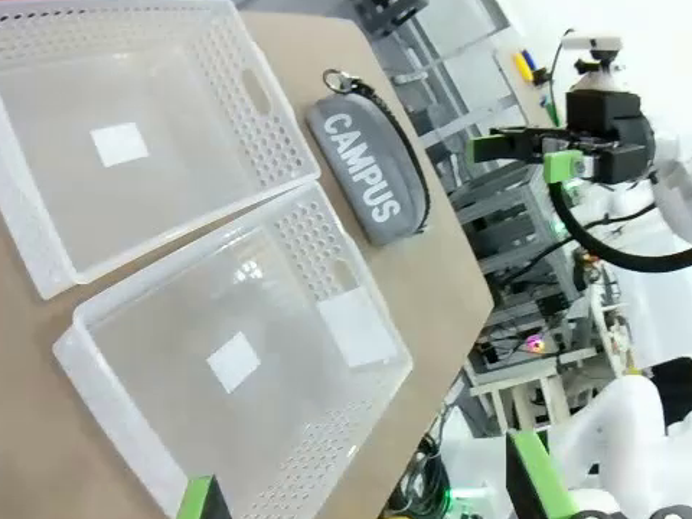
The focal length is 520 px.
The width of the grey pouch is ten centimetres.
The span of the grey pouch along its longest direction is twenty-three centimetres.
